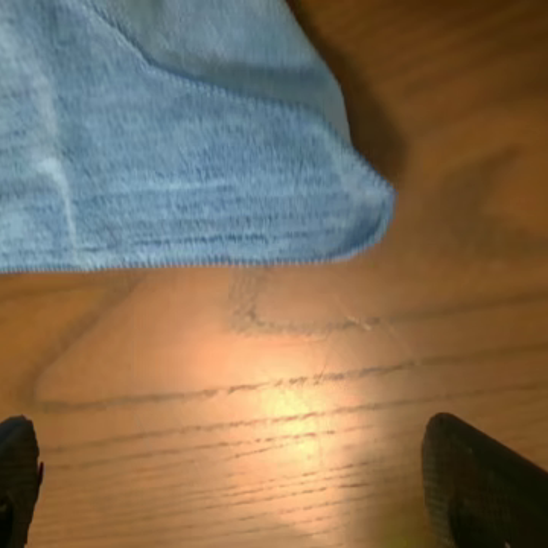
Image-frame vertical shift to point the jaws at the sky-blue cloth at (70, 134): up
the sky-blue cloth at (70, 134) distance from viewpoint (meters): 0.22
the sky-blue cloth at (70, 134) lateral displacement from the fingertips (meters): left by 0.07
